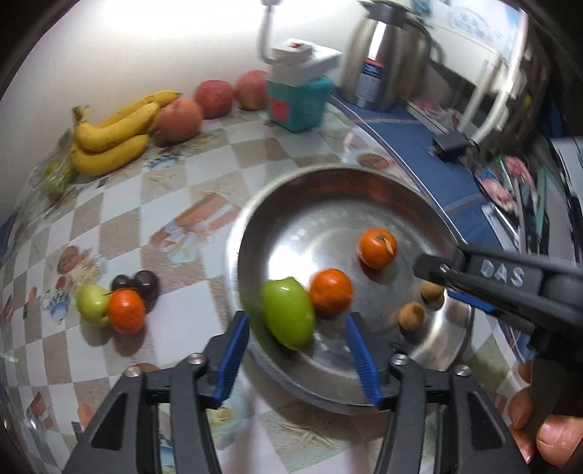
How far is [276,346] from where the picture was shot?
0.153 m

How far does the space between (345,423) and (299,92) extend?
14.34 inches

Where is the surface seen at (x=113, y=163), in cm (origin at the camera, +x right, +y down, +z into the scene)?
(-27.6, -14.2, 23.4)

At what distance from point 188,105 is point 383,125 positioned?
341mm

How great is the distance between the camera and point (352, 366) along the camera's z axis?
0.163m

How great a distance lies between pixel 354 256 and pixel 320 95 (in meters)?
0.234

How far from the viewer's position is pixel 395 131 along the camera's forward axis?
34.6 centimetres

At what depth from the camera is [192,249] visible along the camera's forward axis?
7.86 inches

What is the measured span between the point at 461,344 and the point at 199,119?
1.374 feet

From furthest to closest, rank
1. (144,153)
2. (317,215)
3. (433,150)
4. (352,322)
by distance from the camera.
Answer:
(433,150) → (144,153) → (317,215) → (352,322)

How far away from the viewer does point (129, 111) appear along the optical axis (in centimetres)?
22.9

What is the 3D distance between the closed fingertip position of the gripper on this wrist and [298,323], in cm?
2.2

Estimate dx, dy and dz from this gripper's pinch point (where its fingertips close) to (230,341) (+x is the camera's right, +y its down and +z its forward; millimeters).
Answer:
(-27, 1, -43)

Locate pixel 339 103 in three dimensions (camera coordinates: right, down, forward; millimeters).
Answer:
(90, -316, 377)

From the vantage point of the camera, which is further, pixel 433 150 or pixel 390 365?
pixel 433 150

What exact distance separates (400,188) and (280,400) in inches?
9.41

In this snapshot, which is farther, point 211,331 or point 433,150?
point 433,150

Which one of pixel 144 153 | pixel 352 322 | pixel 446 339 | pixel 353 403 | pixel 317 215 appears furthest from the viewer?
pixel 144 153

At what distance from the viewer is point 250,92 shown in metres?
0.296

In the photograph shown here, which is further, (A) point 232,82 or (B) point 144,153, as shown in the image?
(A) point 232,82

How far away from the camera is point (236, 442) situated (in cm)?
12.6

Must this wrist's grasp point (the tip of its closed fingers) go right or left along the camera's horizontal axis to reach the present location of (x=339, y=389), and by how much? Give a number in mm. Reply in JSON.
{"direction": "right", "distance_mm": 32}

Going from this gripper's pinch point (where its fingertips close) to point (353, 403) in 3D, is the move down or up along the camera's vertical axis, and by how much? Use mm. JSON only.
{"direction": "down", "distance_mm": 63}

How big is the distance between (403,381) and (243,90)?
418 millimetres

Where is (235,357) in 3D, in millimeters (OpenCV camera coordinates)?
(-25, 42, 85)

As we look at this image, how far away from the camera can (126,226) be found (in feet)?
0.672

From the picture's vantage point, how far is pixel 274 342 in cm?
15.6
